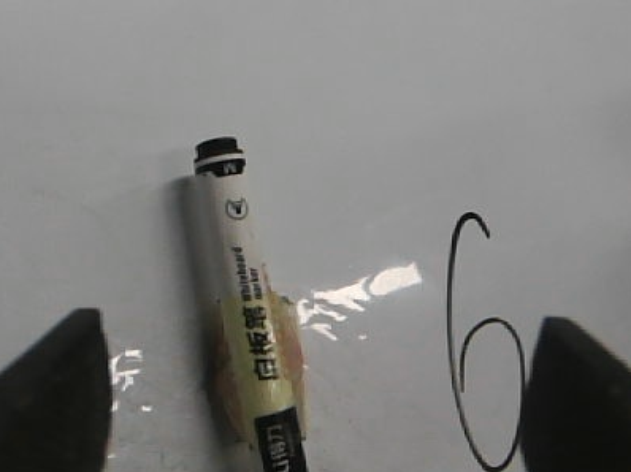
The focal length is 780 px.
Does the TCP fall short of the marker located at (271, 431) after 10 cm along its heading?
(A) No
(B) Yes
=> A
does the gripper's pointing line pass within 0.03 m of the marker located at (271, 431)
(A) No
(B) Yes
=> A
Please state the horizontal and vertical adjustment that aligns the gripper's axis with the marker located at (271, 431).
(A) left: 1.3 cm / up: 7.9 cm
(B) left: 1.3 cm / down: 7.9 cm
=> B
